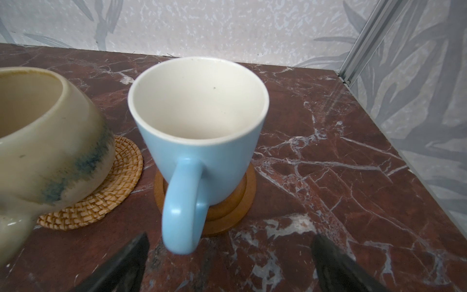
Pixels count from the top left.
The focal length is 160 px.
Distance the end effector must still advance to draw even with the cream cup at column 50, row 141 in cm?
3
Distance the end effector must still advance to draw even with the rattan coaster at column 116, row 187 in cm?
8
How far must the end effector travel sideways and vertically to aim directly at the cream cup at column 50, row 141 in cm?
left by 11 and up by 4
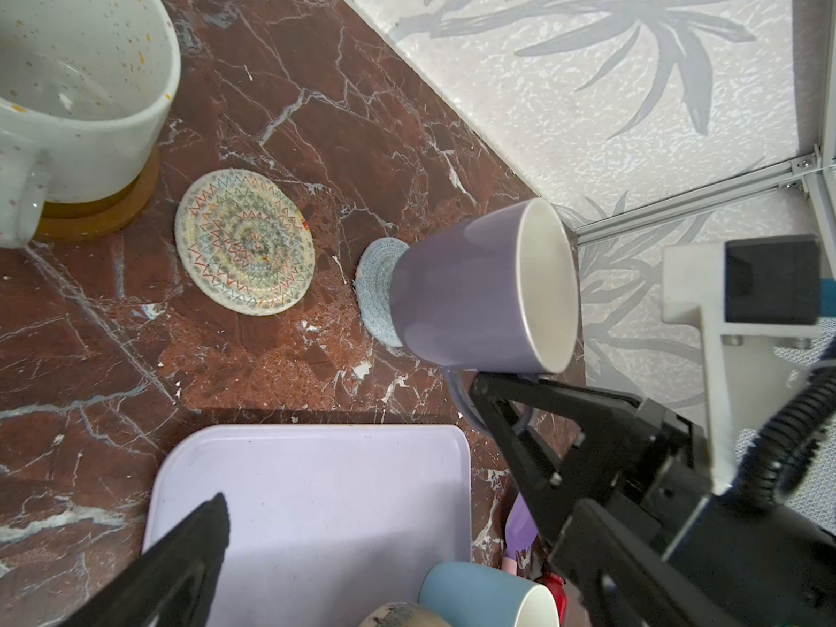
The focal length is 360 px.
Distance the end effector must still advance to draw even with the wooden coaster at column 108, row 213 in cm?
16
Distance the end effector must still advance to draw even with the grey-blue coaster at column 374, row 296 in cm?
26
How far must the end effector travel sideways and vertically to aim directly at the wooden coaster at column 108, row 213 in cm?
left by 17 and up by 4
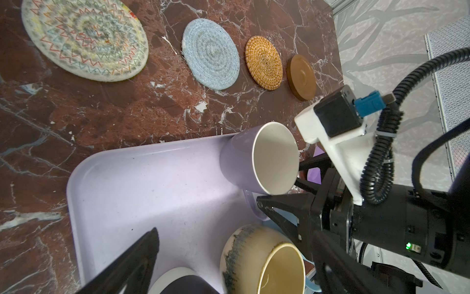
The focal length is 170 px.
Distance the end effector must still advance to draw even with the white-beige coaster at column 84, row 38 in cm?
15
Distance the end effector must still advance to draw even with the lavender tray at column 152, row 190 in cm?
10
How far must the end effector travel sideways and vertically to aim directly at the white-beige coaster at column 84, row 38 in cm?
left by 16 and up by 11
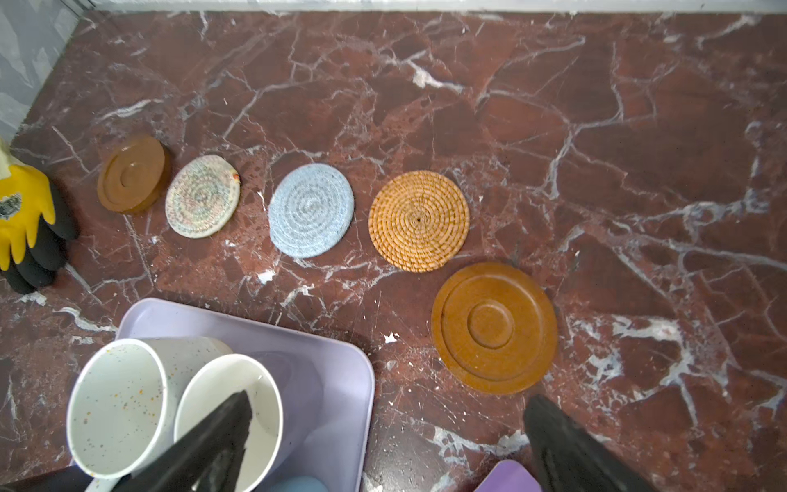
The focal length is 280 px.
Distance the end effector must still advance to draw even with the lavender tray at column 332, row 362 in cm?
14
